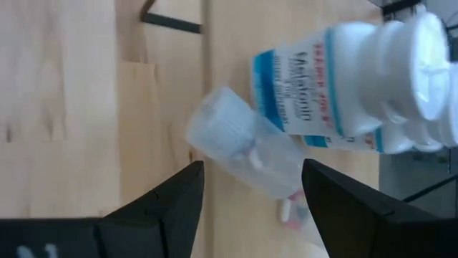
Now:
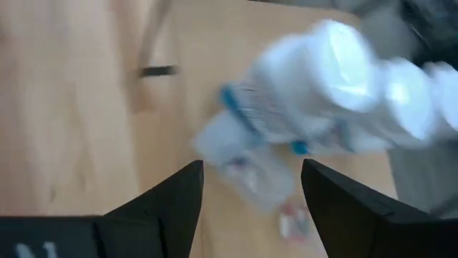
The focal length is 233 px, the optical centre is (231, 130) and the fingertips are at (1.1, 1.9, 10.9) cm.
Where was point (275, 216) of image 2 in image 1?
[277, 202]
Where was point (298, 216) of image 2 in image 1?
[298, 202]
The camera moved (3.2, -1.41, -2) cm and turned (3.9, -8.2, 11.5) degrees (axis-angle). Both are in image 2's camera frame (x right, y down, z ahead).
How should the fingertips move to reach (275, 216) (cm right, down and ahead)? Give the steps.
In image 1: (277, 202)
Lens distortion: small
Without the rotation = (277, 202) rotated by (-3.9, 8.2, -11.5) degrees = (331, 208)
Disparity in x = 331 - 275 = 56 px
Pixels from centre = 331 - 231 = 100 px
Depth = (focal length × move right - pixels from centre × move ahead) / disparity = (233 × 3.2 - 100 × (-2)) / 56 = (745.6 - (-200)) / 56 = 945.6 / 56 = 16.9 cm
Right of the camera = (x - centre x) × depth / focal length = (275 - 231) × 16.9 / 233 = 3.2 cm
Down from the camera = (y - centre y) × depth / focal length = (216 - 130) × 16.9 / 233 = 6.2 cm
From the fingertips = (right, down, depth) - fingertips = (3.2, 6.2, 16.9) - (1.1, 1.9, 10.9) = (2.1, 4.3, 6.0) cm
Between the fingers? no
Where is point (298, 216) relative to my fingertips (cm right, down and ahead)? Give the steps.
In image 1: (298, 202)
Lens distortion: small
Without the rotation = (298, 202) rotated by (-3.9, 8.2, -11.5) degrees = (354, 205)
Disparity in x = 354 - 298 = 56 px
Pixels from centre = 354 - 231 = 123 px
Depth = (focal length × move right - pixels from centre × move ahead) / disparity = (233 × 3.2 - 123 × (-2)) / 56 = (745.6 - (-246)) / 56 = 991.6 / 56 = 17.7 cm
Right of the camera = (x - centre x) × depth / focal length = (298 - 231) × 17.7 / 233 = 5.1 cm
Down from the camera = (y - centre y) × depth / focal length = (216 - 130) × 17.7 / 233 = 6.5 cm
From the fingertips = (right, down, depth) - fingertips = (5.1, 6.5, 17.7) - (1.1, 1.9, 10.9) = (4.0, 4.6, 6.8) cm
Between the fingers? no
